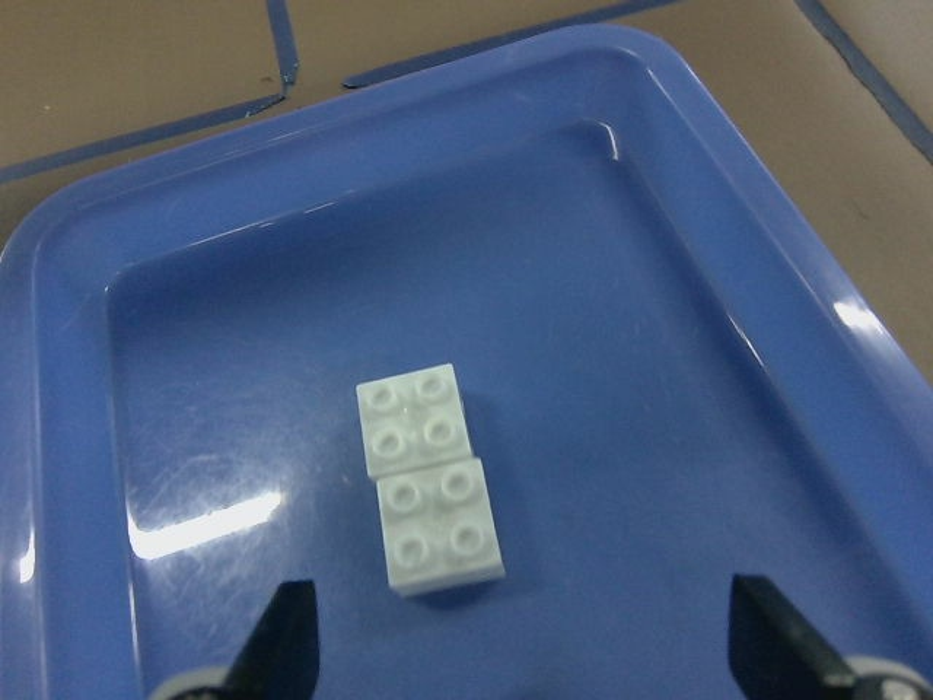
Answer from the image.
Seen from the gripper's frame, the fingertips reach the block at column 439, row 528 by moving 2 cm left, 0 cm up and 3 cm forward.
